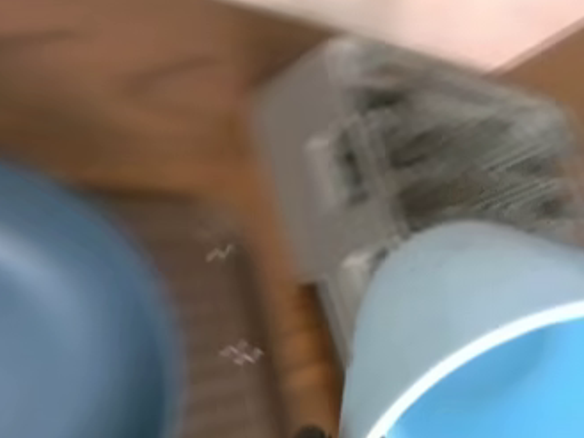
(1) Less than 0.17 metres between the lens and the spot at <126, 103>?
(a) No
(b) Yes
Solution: (a)
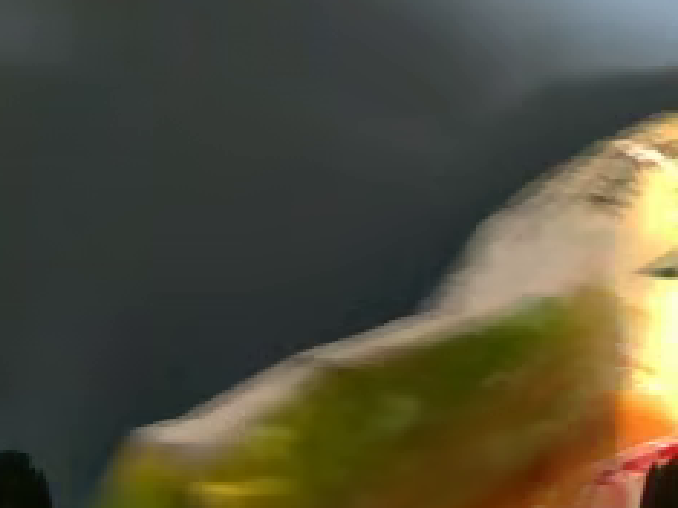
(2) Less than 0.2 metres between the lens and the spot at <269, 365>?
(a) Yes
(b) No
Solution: (a)
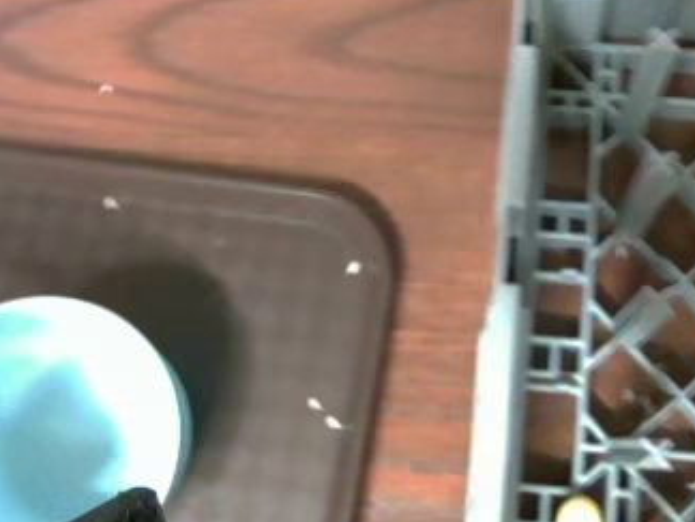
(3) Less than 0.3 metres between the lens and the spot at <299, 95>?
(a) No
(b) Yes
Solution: (a)
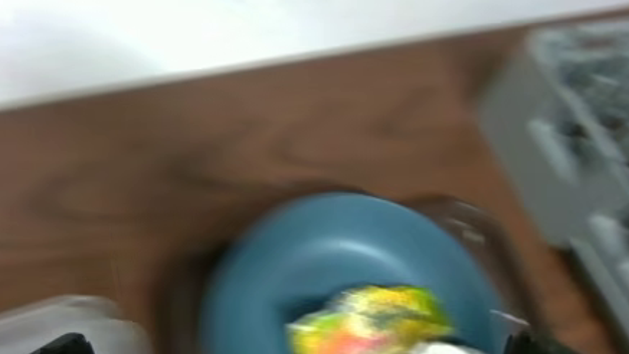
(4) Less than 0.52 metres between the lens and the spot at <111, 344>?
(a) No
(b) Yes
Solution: (b)
